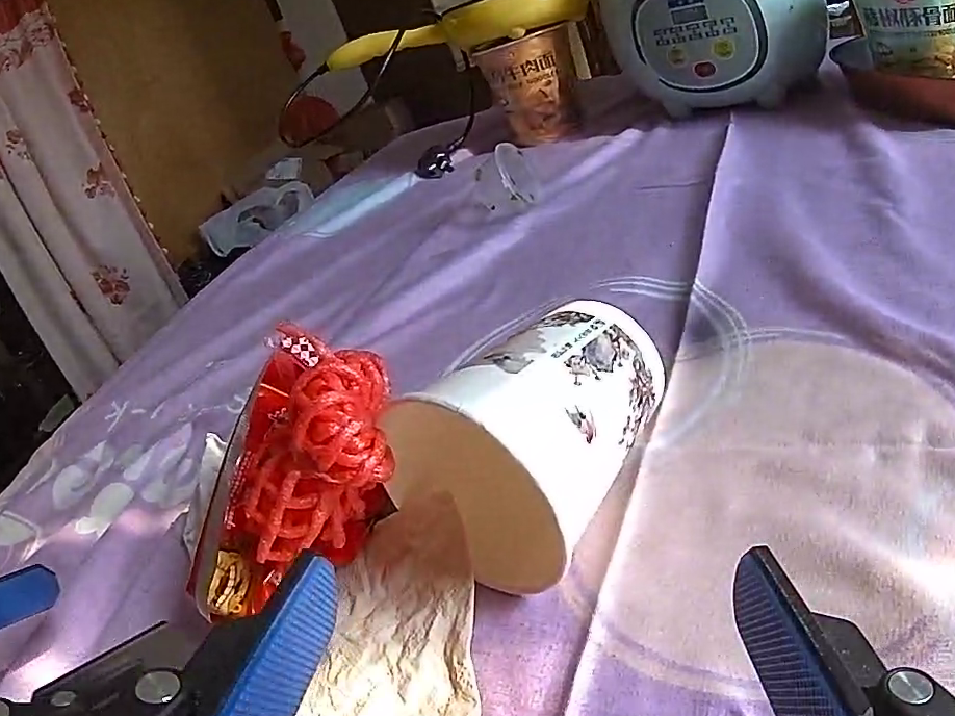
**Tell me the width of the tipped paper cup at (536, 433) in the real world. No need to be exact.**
~6 centimeters

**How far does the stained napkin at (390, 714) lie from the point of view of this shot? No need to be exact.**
~17 centimeters

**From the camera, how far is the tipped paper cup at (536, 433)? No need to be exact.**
~16 centimeters

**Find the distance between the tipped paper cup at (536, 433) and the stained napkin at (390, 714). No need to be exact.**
~9 centimeters

